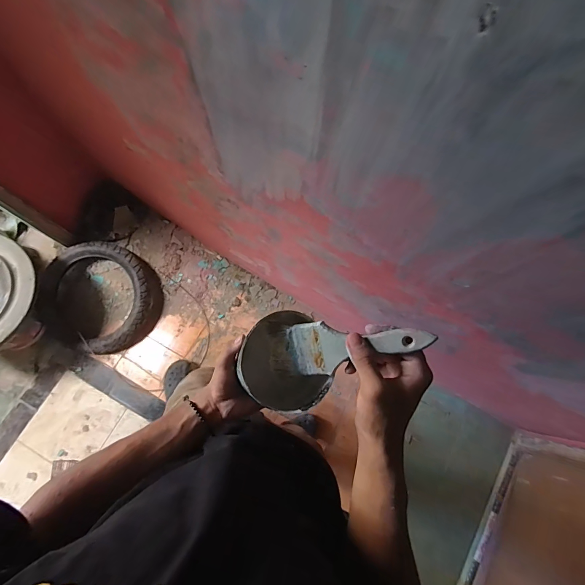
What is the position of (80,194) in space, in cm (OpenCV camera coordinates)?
(-93.6, -43.3, 148.5)

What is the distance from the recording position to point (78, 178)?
4.758 feet

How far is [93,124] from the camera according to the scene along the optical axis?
132.2cm

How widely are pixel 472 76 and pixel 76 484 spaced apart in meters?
0.65

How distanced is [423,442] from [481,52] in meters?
1.64

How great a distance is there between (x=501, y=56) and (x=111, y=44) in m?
0.70

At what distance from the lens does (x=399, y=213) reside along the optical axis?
2.092 ft

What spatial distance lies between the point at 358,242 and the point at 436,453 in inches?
50.19

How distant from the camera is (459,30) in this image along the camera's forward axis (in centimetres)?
33.2

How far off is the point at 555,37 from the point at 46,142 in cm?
162.4

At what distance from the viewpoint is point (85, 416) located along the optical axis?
1506mm

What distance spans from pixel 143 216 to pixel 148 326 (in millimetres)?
532

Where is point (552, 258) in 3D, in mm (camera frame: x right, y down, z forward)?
(417, -55, 539)

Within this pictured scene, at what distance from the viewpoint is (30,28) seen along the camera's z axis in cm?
103.8

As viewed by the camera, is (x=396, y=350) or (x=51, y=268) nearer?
(x=396, y=350)

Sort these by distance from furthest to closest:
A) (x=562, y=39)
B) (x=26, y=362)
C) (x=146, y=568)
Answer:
(x=26, y=362), (x=562, y=39), (x=146, y=568)

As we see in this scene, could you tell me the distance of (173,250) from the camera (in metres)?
1.68

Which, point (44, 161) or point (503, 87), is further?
point (44, 161)

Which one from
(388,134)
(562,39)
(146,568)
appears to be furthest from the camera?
(388,134)

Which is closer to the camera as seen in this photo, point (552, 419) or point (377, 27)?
point (377, 27)

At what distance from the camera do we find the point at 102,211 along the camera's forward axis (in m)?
1.55

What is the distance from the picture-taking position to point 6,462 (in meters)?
1.45

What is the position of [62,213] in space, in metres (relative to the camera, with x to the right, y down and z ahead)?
(-1.014, -0.348, 1.480)
